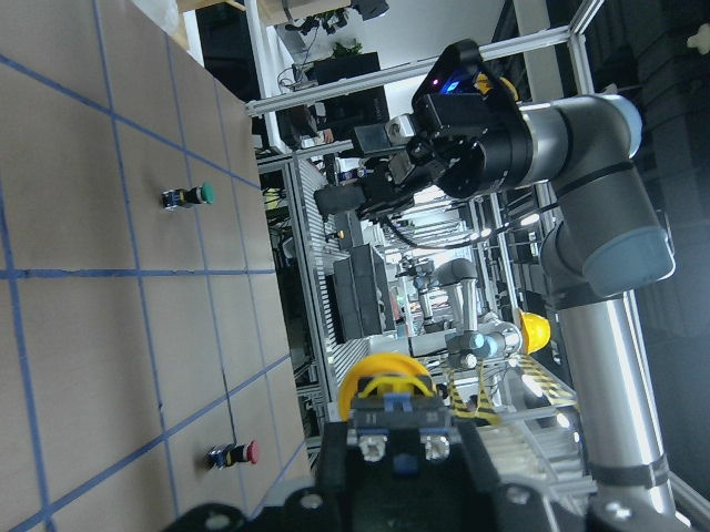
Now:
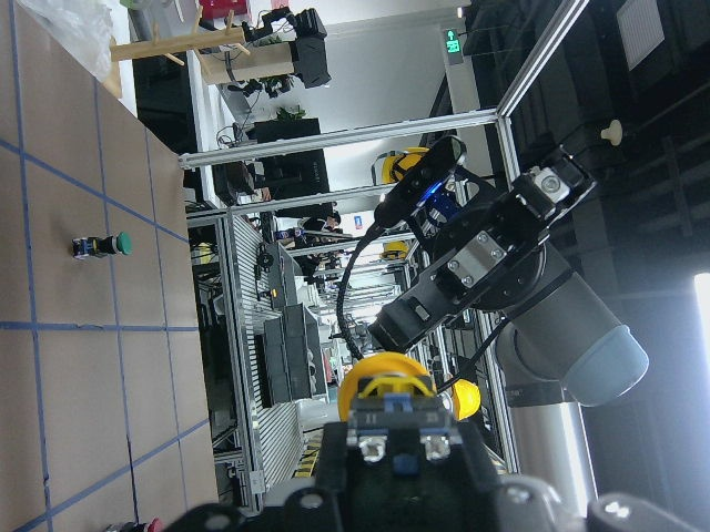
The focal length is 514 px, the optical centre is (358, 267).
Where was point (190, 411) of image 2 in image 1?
[273, 348]
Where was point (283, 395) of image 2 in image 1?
[355, 331]
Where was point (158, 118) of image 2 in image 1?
[221, 65]
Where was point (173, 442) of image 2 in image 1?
[261, 375]
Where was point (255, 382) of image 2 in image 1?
[328, 320]
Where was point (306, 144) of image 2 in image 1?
[367, 82]
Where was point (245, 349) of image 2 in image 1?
[317, 289]
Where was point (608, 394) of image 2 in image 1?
moved
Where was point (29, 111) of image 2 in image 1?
[114, 72]
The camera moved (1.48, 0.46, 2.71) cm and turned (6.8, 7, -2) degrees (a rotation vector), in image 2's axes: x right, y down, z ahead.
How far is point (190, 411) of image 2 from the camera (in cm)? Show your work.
Same point in image 1: (273, 348)
Lens distortion: small
Without the rotation = (273, 348) rotated by (-6.8, -7, 2) degrees = (199, 411)
Parallax in x = 199 - 190 = 9 px, too small to triangulate
Depth by eye ~ 122.6 cm
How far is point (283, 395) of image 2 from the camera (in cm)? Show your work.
Same point in image 1: (355, 331)
Lens distortion: small
Without the rotation = (355, 331) rotated by (-6.8, -7, 2) degrees = (288, 394)
Parallax in x = 288 - 283 = 5 px, too small to triangulate
Depth by eye ~ 207.8 cm
